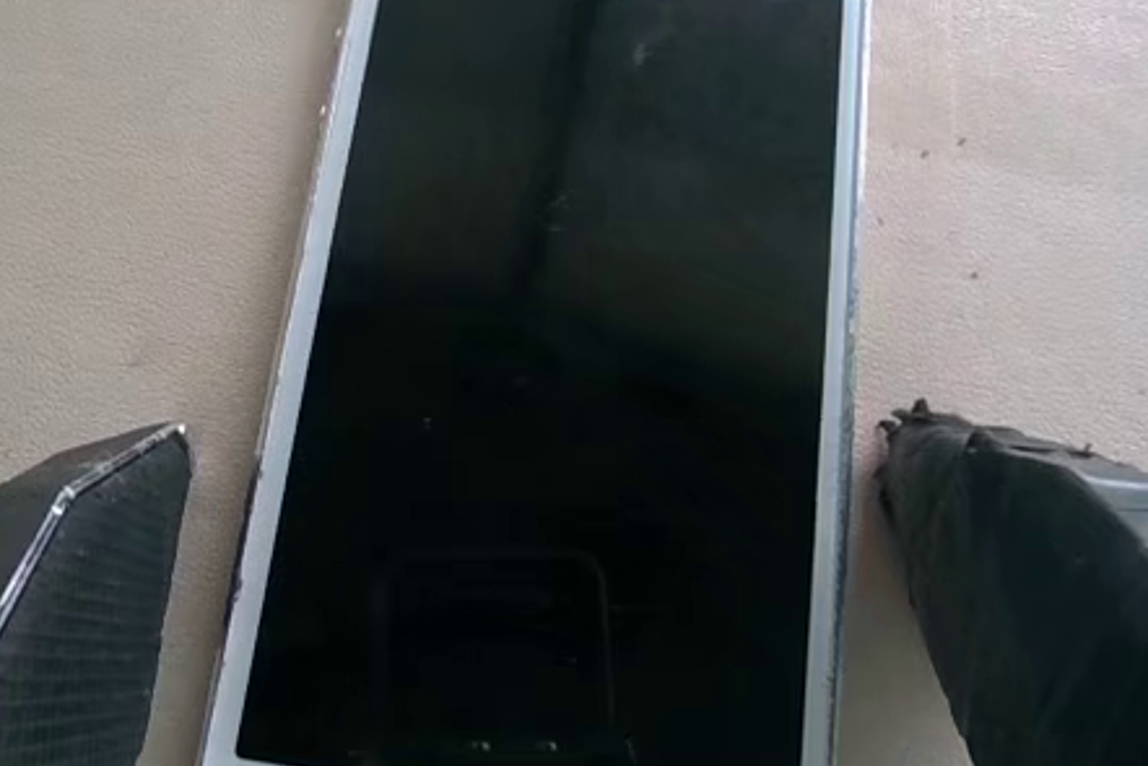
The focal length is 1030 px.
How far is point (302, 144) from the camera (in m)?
0.118
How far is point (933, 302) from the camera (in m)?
0.114
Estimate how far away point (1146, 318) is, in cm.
11.5
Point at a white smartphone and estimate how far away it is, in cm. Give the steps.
Position in the image: (567, 403)
Edges: (272, 390), (851, 445)
Size in pixels = √((851 − 272)² + (445 − 390)²) = 582 px
Physical size ≈ 5.8 cm
Distance = focal length × physical size ÷ size in pixels = 1030 × 5.8 ÷ 582 = 10.3 cm
